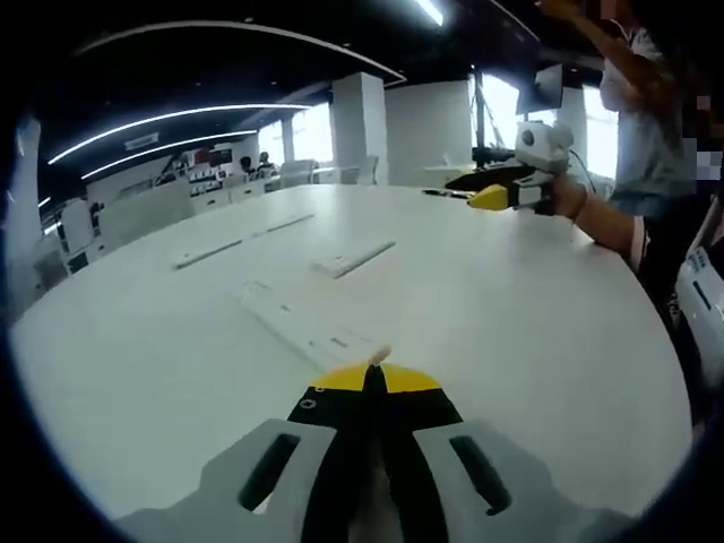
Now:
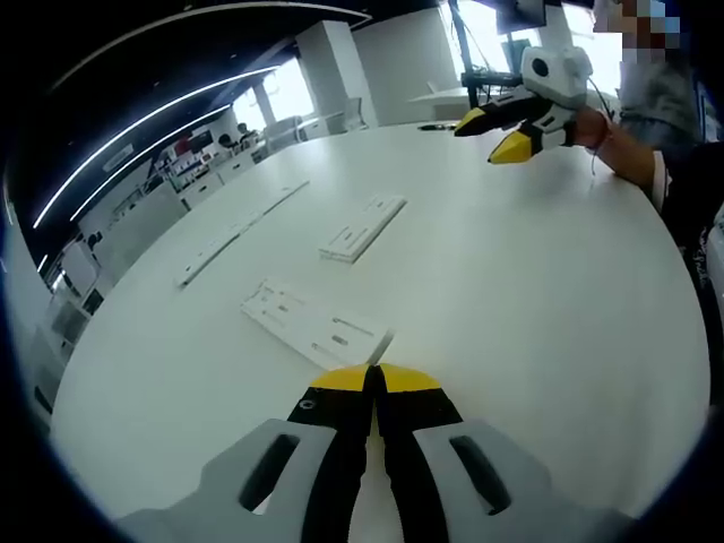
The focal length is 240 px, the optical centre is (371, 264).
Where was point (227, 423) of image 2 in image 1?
[185, 379]
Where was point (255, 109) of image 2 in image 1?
[278, 142]
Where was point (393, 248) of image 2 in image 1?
[377, 273]
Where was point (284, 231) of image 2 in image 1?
[284, 246]
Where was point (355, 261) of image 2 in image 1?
[341, 276]
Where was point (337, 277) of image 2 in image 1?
[323, 286]
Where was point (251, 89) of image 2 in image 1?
[279, 123]
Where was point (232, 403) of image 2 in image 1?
[196, 363]
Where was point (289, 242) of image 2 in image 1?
[286, 255]
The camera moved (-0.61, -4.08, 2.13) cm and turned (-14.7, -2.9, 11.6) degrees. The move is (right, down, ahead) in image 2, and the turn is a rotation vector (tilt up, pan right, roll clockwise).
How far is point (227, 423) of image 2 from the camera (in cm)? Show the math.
In image 1: (185, 379)
Lens distortion: too large to triangulate
Depth by eye ≈ 11.7 cm
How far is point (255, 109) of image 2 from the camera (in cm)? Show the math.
In image 1: (278, 142)
Lens distortion: too large to triangulate
Depth by eye ≈ 429.8 cm
